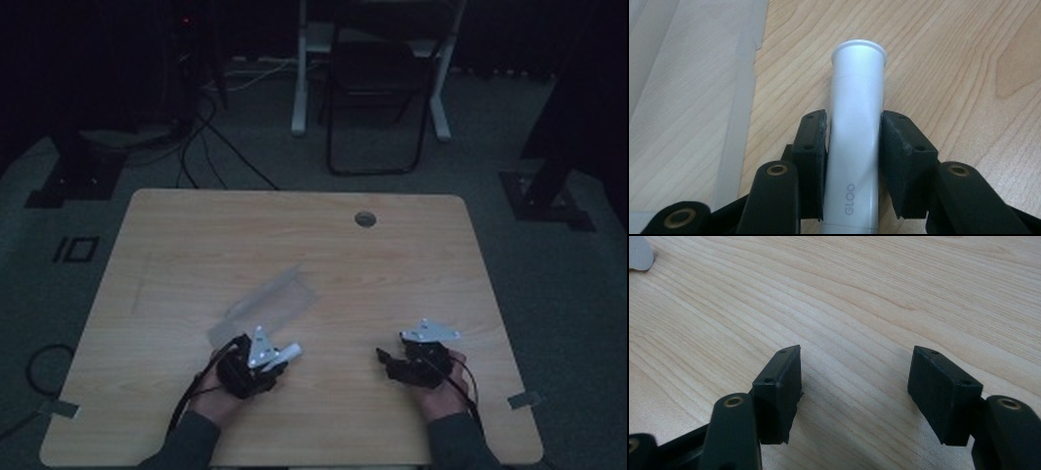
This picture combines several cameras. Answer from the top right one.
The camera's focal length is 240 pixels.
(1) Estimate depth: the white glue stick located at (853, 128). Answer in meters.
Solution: approx. 0.089 m
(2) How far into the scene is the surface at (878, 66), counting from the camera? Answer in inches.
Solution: approx. 4.0 in
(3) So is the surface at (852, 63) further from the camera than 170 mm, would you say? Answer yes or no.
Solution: no
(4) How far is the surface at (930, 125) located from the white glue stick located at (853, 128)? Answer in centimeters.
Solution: approx. 4.7 cm
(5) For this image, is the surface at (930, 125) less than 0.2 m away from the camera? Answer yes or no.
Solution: yes
